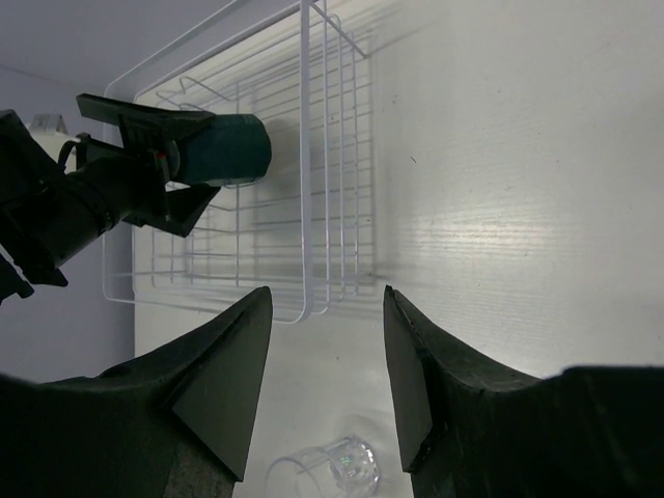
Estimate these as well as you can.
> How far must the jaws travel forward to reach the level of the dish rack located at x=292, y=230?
25.7 centimeters
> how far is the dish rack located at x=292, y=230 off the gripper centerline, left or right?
5.7 centimeters to the left
